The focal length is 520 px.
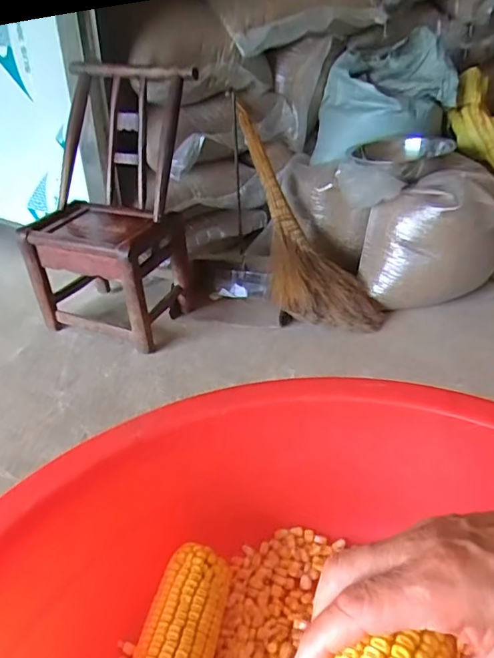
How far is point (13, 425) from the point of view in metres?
1.115

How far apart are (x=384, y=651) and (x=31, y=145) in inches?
68.70

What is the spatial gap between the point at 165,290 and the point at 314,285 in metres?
0.449

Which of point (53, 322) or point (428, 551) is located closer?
point (428, 551)

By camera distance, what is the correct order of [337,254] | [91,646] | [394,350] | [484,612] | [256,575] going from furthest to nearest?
[337,254] > [394,350] > [256,575] > [91,646] > [484,612]

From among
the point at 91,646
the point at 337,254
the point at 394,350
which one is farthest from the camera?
the point at 337,254

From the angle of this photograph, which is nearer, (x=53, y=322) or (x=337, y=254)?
(x=53, y=322)

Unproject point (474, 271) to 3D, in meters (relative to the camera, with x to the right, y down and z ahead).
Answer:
(0.643, -0.161, 1.470)

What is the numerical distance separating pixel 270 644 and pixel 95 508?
0.163 m

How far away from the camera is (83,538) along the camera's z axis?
0.390 meters

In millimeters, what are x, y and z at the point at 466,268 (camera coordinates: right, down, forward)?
(607, -167, 1432)

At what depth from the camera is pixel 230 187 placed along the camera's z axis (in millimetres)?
1668

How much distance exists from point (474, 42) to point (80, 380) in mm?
1726

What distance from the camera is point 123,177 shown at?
1419mm

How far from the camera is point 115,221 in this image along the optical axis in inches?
52.49

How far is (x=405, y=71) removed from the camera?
1.520 metres

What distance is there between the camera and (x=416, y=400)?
1.354 feet

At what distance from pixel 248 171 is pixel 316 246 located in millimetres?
326

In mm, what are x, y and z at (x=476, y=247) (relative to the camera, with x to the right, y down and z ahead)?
(620, -221, 1404)

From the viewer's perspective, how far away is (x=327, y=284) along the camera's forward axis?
4.585ft

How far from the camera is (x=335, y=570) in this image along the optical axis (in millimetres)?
259

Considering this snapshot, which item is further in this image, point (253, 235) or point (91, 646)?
point (253, 235)

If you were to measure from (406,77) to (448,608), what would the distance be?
1.597 metres
